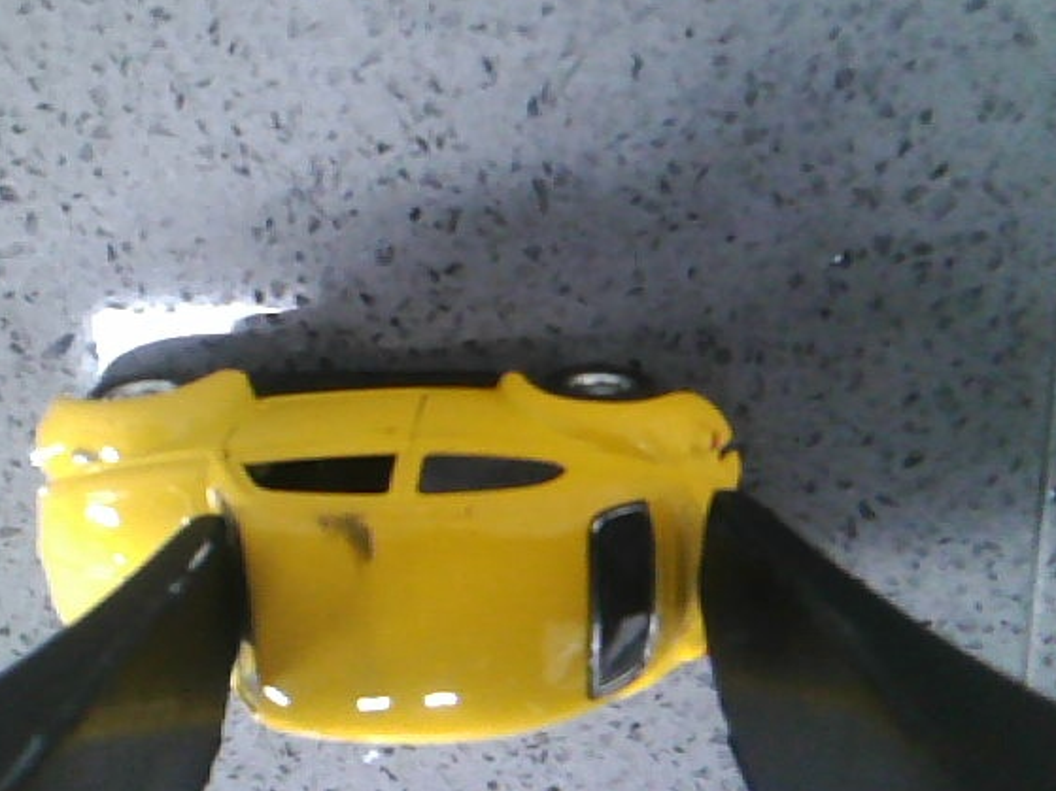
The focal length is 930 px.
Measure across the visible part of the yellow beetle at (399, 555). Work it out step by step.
Physical size ≈ 8.5 cm
Edges: (42, 555), (699, 555)
Size in pixels = 699 - 42 = 657 px
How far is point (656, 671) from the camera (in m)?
0.116
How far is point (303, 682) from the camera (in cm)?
10.8
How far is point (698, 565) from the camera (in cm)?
11.6
